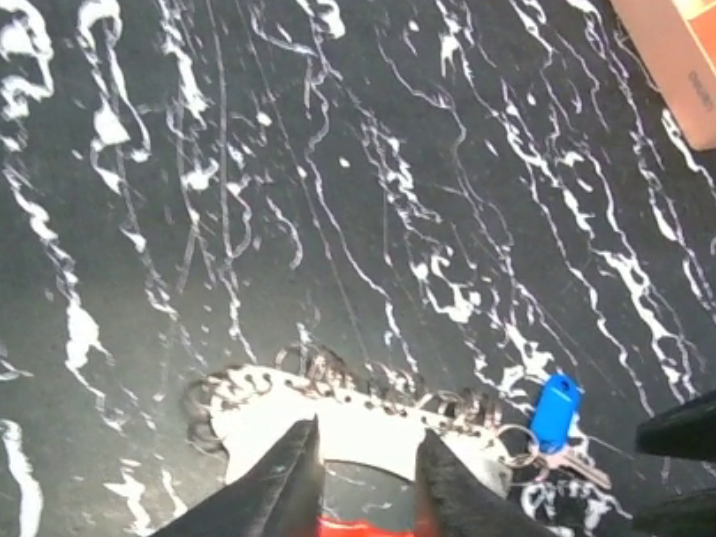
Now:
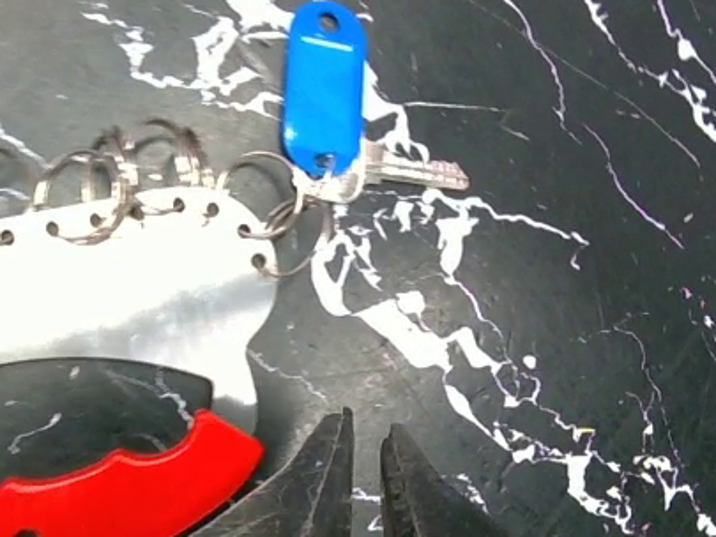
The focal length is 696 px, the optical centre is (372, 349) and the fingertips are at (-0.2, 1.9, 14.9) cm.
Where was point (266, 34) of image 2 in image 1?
[534, 379]
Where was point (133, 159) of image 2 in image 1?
[468, 405]
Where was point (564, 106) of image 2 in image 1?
[667, 472]
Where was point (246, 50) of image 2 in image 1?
[525, 382]
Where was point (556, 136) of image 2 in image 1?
[659, 484]
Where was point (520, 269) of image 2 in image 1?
out of view
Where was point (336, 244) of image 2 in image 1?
[537, 487]
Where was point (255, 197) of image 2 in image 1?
[510, 446]
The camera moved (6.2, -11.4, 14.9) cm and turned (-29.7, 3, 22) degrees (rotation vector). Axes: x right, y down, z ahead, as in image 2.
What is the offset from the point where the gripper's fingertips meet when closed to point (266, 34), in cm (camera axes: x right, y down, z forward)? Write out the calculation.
In image 1: (534, 379)
Lens distortion: small
Without the rotation = (534, 379) rotated by (29.7, -3, -22) degrees = (440, -67)
Disparity in x = 440 - 266 = 174 px
Pixels from centre = 440 - 372 = 68 px
Depth = (focal length · move right - pixels from centre · move ahead) / disparity = (696 · 6.2 - 68 · 14.9) / 174 = (4315.2 - 1013.2) / 174 = 3302 / 174 = 19.0 cm
Right of the camera = (x - centre x) · depth / focal length = (266 - 372) · 19.0 / 696 = -2.9 cm
Down from the camera = (y - centre y) · depth / focal length = (34 - 349) · 19.0 / 696 = -8.6 cm
Offset = (right, down, depth) - fingertips = (-2.9, -8.6, 19.0) - (-0.2, 1.9, 14.9) = (-2.7, -10.5, 4.1) cm
Between the fingers? no
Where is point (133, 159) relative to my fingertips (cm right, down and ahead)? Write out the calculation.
In image 1: (468, 405)
Lens distortion: small
Without the rotation = (468, 405) rotated by (29.7, -3, -22) degrees = (380, -6)
Disparity in x = 380 - 133 = 247 px
Pixels from centre = 380 - 372 = 8 px
Depth = (focal length · move right - pixels from centre · move ahead) / disparity = (696 · 6.2 - 8 · 14.9) / 247 = (4315.2 - 119.2) / 247 = 4196 / 247 = 17.0 cm
Right of the camera = (x - centre x) · depth / focal length = (133 - 372) · 17.0 / 696 = -5.8 cm
Down from the camera = (y - centre y) · depth / focal length = (159 - 349) · 17.0 / 696 = -4.6 cm
Offset = (right, down, depth) - fingertips = (-5.8, -4.6, 17.0) - (-0.2, 1.9, 14.9) = (-5.6, -6.5, 2.1) cm
Between the fingers? no
